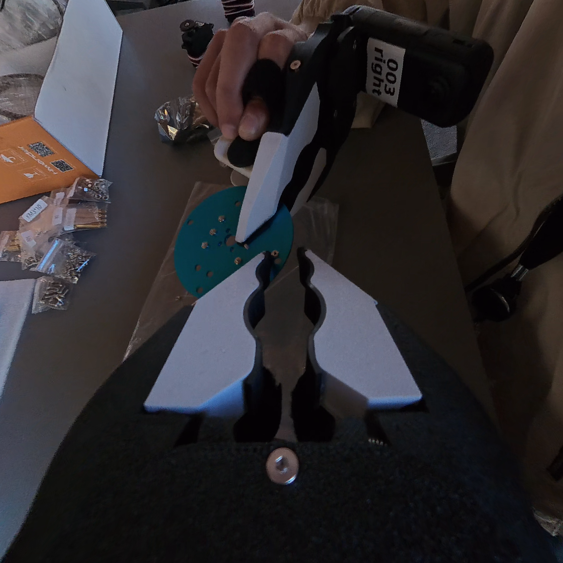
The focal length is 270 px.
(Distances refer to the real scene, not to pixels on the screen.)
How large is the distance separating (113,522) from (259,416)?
19.1 centimetres

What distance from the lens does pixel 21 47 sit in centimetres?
36.2

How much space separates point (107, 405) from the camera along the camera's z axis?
0.213 ft

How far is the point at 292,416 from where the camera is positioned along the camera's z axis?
0.713 ft

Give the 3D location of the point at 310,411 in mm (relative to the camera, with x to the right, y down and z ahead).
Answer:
(24, 103, 216)

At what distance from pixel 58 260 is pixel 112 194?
0.098 meters

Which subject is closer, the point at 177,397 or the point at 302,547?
the point at 302,547

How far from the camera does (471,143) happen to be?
23.7cm

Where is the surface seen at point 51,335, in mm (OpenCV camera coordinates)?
(-234, 54, 283)

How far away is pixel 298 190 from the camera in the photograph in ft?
0.604

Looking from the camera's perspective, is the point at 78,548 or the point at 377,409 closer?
the point at 78,548

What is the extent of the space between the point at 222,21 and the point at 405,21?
39.5 centimetres

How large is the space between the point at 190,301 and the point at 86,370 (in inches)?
4.51

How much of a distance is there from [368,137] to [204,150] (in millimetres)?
196

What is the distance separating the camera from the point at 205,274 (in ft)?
0.539

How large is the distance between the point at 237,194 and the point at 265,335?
0.125 m

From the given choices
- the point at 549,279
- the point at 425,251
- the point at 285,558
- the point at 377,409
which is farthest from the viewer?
the point at 425,251

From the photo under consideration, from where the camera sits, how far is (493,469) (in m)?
0.052

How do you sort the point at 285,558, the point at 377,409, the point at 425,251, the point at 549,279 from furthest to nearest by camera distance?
the point at 425,251
the point at 549,279
the point at 377,409
the point at 285,558

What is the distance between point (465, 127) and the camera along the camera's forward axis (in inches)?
11.37

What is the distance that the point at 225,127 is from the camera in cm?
16.8

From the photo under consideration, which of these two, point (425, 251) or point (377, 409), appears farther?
point (425, 251)

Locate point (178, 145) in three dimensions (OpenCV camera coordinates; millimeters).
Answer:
(-131, -174, 346)
